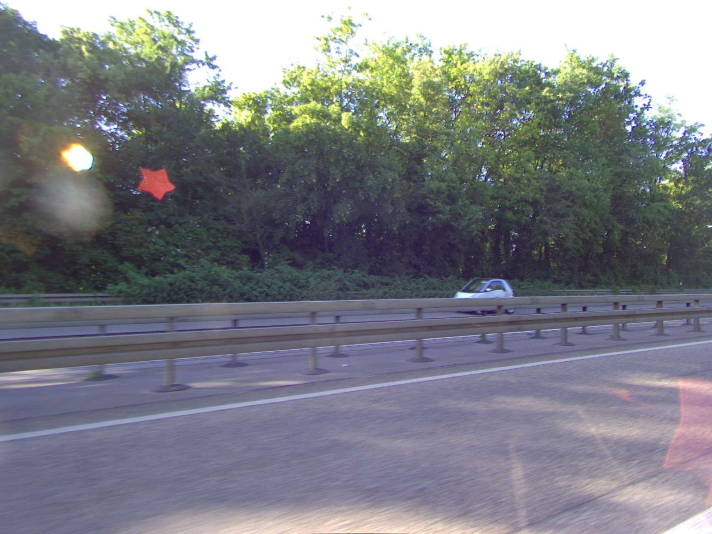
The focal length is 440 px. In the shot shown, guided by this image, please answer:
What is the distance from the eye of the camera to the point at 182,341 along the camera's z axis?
5.47m

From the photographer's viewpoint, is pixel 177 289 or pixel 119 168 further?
pixel 119 168

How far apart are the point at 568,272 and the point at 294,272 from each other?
25.7 m

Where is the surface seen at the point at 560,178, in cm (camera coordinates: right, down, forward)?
(1520, -632, 3222)

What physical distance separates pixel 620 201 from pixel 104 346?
4339 cm

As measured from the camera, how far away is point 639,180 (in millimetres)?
34384

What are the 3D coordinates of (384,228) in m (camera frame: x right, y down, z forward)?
(1.81, -2.30, 27.69)

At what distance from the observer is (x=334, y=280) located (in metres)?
21.9

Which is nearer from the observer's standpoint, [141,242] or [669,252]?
[141,242]

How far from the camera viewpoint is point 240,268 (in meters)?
20.2

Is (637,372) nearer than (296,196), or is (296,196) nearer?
(637,372)

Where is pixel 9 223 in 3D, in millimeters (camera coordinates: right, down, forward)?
(-13654, -1639, 17554)

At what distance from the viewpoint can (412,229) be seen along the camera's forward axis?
27.1 metres

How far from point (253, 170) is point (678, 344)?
3061cm

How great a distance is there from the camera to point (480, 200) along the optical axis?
96.1ft

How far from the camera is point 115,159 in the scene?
76.6 ft

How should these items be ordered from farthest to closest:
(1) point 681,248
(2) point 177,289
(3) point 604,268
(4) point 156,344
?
1. (1) point 681,248
2. (3) point 604,268
3. (2) point 177,289
4. (4) point 156,344

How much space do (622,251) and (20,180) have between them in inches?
1666

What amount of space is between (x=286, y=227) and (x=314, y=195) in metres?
2.44

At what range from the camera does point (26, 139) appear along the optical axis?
16.7 metres

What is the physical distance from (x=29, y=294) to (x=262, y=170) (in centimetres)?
1612

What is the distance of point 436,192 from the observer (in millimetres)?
26391

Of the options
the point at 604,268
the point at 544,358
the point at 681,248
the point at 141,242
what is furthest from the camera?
the point at 681,248
